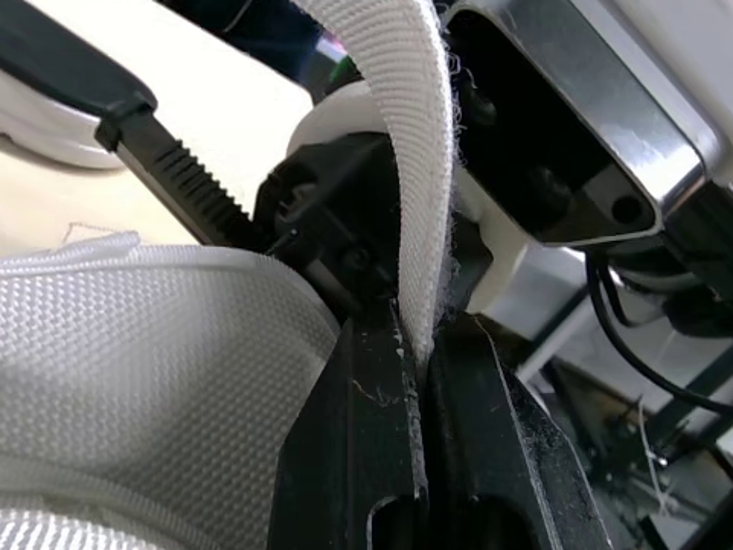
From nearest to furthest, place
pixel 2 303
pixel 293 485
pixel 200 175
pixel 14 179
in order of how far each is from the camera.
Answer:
pixel 293 485, pixel 2 303, pixel 200 175, pixel 14 179

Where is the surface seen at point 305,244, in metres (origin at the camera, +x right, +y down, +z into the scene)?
(-0.011, -0.006, 0.110)

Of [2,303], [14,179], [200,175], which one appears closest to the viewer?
[2,303]

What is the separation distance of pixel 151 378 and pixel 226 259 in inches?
1.00

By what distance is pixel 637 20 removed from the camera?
0.076 meters

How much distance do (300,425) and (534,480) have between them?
0.081 ft

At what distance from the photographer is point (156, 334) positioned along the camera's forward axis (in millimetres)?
95

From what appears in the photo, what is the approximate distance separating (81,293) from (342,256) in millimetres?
44

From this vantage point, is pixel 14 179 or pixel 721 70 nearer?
pixel 721 70

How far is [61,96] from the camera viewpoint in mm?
228

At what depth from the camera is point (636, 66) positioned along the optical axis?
76mm

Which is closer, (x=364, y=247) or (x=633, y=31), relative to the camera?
(x=633, y=31)

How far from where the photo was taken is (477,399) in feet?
0.222

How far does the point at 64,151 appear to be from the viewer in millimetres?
235

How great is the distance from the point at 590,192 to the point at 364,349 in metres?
0.039

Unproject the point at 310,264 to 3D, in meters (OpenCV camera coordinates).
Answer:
(-0.010, -0.002, 0.108)

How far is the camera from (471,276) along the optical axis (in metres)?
0.122

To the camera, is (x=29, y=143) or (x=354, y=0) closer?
(x=354, y=0)

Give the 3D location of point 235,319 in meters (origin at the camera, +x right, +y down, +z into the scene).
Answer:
(-0.022, 0.007, 0.100)

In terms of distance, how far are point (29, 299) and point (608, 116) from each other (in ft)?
0.290

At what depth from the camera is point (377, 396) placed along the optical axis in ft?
0.219

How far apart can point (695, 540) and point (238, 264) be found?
1.845ft

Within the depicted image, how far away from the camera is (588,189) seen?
0.280 ft
